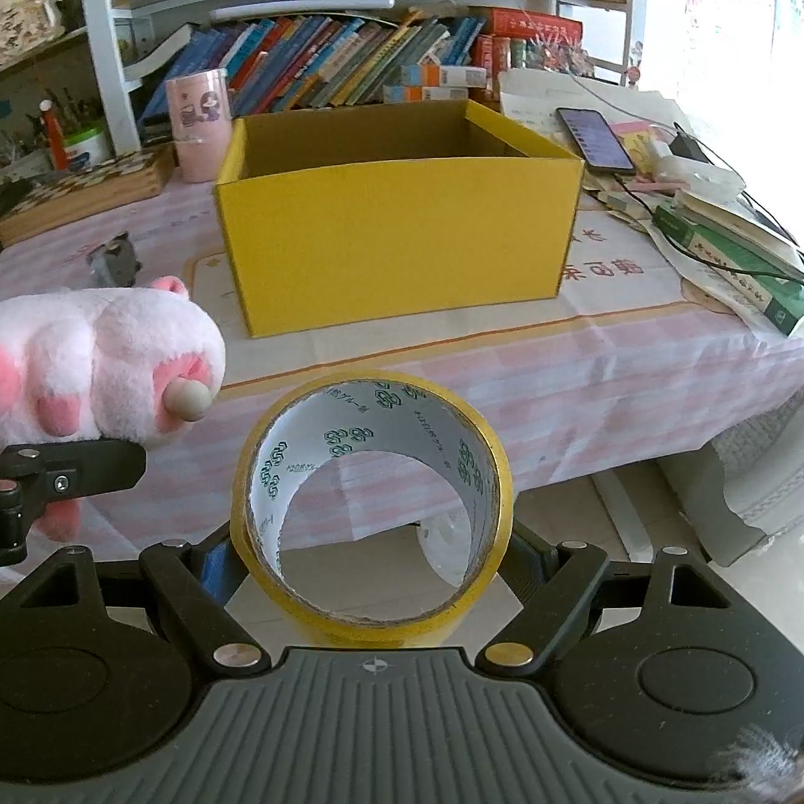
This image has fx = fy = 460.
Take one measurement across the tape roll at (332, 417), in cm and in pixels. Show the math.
Actual size ≈ 7.0 cm
Edges: (232, 500), (511, 517)
Size in pixels = √((511 − 232)² + (517 − 500)²) = 280 px
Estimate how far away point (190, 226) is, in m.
0.463
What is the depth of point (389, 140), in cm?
41.2
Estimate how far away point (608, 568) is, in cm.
8.1
